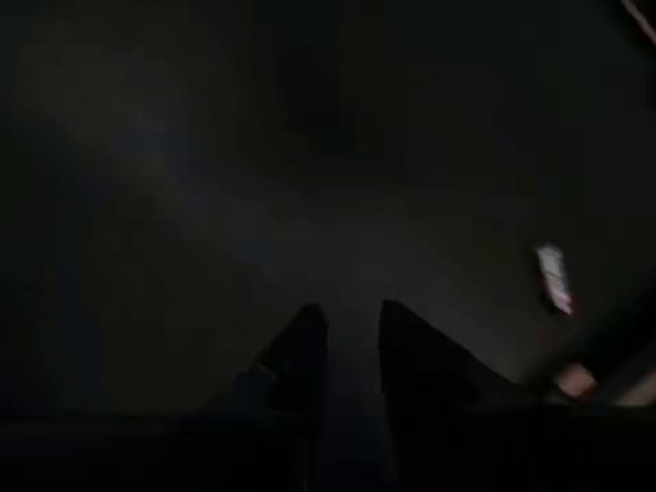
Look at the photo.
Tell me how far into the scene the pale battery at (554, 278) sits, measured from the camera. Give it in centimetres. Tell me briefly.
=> It's about 24.7 centimetres away.
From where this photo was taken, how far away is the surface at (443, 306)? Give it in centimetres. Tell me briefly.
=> Roughly 25.2 centimetres from the viewpoint.
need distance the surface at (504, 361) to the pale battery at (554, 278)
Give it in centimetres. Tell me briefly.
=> Best guess: 5.7 centimetres.
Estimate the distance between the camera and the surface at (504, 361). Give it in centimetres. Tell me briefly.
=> About 26.6 centimetres from the camera.
